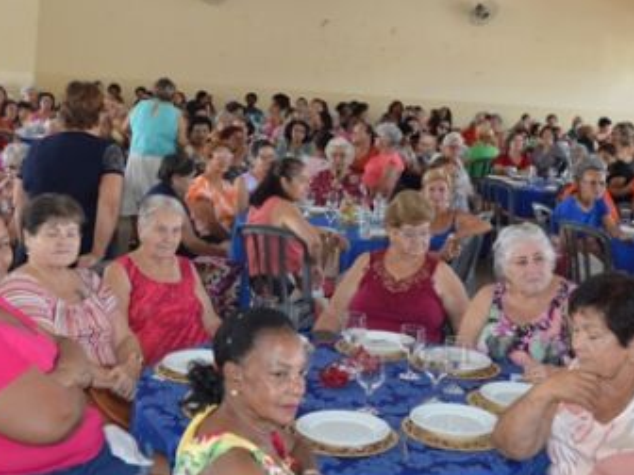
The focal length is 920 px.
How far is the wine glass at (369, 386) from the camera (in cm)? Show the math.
Edge pixels: (370, 354), (370, 411)
Physical span ~ 16.7 cm
Span in pixels = 411 - 354 = 57 px
Distance from the camera = focal length * physical span / span in pixels = 920 * 16.7 / 57 = 269.5 cm
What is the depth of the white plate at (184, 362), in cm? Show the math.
Edge pixels: (163, 376), (208, 348)
Physical span ~ 16.8 cm
Span in pixels = sqrt((208 - 163)**2 + (376 - 348)**2) = 53 px
Distance from the camera = focal length * physical span / span in pixels = 920 * 16.8 / 53 = 291.6 cm
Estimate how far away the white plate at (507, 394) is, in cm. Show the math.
Edge pixels: (477, 390), (528, 390)
Physical span ~ 15.2 cm
Span in pixels = 528 - 477 = 51 px
Distance from the camera = focal length * physical span / span in pixels = 920 * 15.2 / 51 = 274.2 cm
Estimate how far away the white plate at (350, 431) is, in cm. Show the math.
Edge pixels: (296, 428), (392, 429)
Physical span ~ 25.2 cm
Span in pixels = sqrt((392 - 296)**2 + (429 - 428)**2) = 96 px
Distance from the camera = focal length * physical span / span in pixels = 920 * 25.2 / 96 = 241.5 cm
